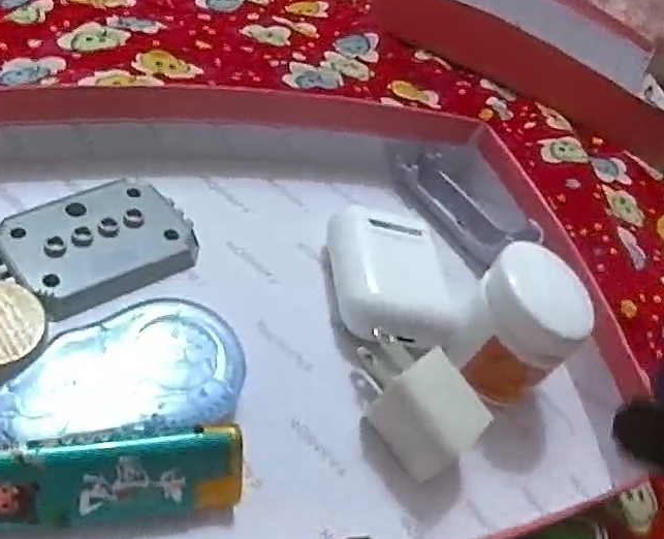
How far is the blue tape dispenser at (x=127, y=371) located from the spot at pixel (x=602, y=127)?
44.3cm
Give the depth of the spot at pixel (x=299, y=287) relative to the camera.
22.0cm
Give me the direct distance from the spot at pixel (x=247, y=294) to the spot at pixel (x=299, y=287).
2.1cm
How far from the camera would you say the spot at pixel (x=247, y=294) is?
20.9cm
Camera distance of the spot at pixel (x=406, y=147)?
28.5cm
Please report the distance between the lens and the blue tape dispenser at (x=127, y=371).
16.3cm
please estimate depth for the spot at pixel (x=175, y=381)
16.6cm
